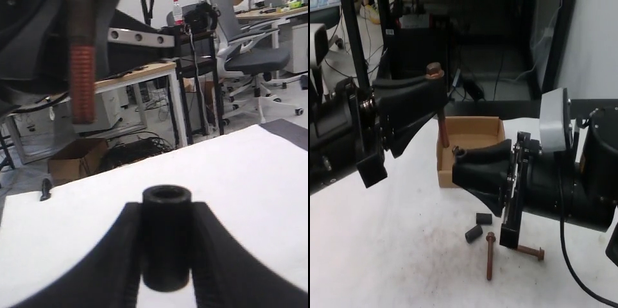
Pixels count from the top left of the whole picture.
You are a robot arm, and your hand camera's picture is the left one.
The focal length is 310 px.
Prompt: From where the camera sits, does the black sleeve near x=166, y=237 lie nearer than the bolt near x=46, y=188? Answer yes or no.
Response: Yes.

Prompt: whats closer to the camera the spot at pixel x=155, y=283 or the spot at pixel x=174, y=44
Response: The spot at pixel x=155, y=283.

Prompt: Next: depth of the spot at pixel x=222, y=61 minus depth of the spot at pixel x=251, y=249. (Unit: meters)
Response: Around 1.925 metres.

